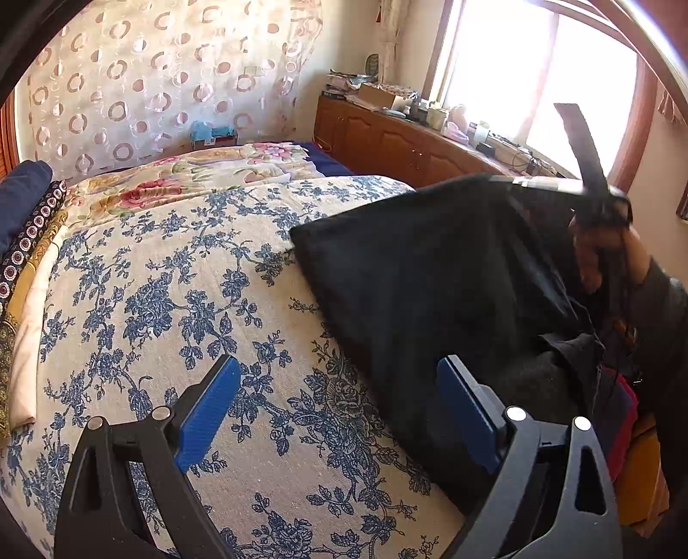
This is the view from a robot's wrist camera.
* **the spot at pixel (202,464) distance from the blue-floral bedspread seen at (172,301) (centimeters):** 13
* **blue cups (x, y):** no blue cups in view
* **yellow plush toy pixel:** not in the image
